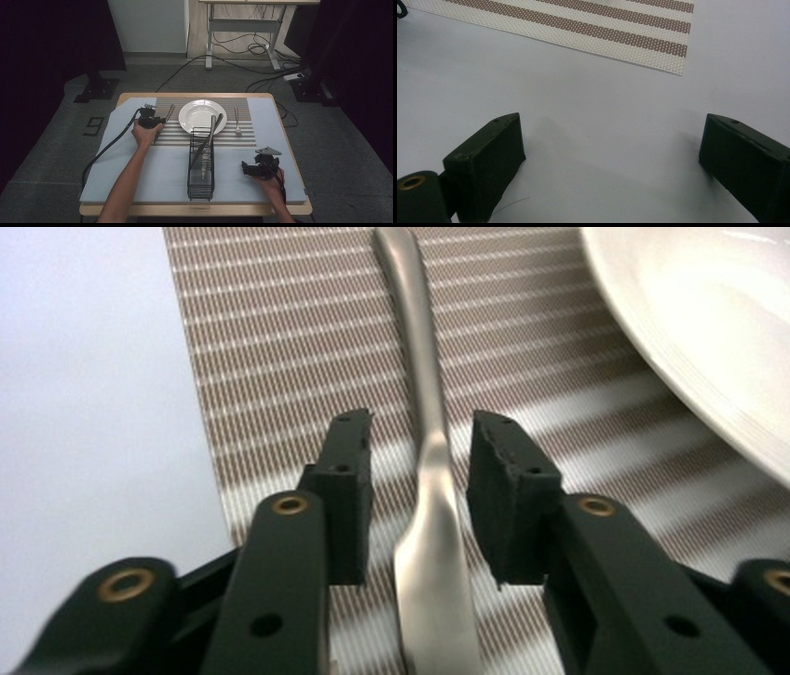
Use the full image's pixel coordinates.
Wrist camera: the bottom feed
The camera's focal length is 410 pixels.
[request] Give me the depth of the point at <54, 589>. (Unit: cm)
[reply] 9.6cm
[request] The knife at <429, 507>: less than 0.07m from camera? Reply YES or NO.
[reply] NO
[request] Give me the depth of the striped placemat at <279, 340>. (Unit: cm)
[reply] 13.9cm
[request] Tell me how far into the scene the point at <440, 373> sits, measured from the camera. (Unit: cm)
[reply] 14.2cm
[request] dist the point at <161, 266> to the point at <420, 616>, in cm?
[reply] 14.7cm
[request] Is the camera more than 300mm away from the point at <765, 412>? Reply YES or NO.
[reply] NO
